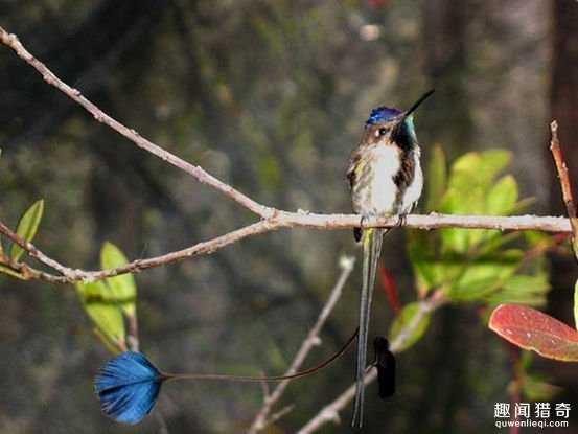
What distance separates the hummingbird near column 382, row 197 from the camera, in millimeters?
614 mm or so.
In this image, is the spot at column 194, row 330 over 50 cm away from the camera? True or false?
True
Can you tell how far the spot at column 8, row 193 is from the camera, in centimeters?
68.3 cm from the camera.
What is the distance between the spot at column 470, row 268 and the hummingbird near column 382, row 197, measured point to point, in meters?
Somewhere around 0.078 m.
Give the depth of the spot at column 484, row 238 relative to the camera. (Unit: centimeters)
About 67.5 cm from the camera.
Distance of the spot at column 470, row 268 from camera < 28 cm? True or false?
False
